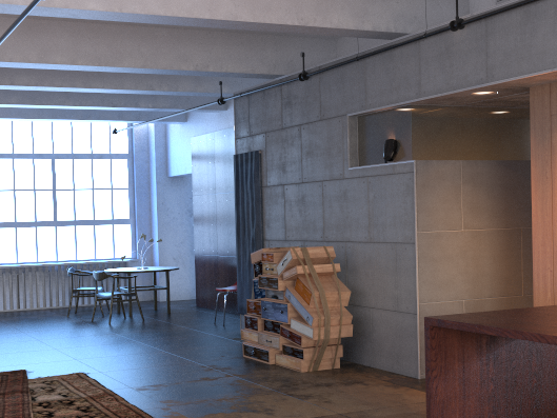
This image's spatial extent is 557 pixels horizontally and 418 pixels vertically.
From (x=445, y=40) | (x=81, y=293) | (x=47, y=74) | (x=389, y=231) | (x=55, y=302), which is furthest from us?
(x=55, y=302)

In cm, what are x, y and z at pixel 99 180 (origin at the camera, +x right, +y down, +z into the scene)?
(-357, -56, 1870)

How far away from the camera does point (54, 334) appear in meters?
13.7

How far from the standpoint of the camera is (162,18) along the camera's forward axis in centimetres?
860

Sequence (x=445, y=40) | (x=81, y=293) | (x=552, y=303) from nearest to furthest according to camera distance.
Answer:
1. (x=552, y=303)
2. (x=445, y=40)
3. (x=81, y=293)

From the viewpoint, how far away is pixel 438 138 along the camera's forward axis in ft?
31.0

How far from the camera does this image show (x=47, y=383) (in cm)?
933

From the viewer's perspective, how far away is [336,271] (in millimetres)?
9865

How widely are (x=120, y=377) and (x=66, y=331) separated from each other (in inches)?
182

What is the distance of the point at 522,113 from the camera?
391 inches

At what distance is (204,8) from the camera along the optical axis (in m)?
8.66

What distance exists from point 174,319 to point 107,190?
14.8 feet

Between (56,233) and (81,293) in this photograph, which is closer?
(81,293)

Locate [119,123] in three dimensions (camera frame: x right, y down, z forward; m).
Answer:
(-3.20, -1.71, 18.90)

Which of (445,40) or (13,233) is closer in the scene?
(445,40)

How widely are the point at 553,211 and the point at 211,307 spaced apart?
9.58 meters

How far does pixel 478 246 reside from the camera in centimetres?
941

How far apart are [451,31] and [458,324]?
3.74m

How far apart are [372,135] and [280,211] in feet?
7.22

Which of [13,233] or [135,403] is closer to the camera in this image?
[135,403]

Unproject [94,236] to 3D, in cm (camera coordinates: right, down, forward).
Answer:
(-367, 55, 1862)

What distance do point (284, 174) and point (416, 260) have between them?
302 cm

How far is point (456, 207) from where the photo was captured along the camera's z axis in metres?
9.29
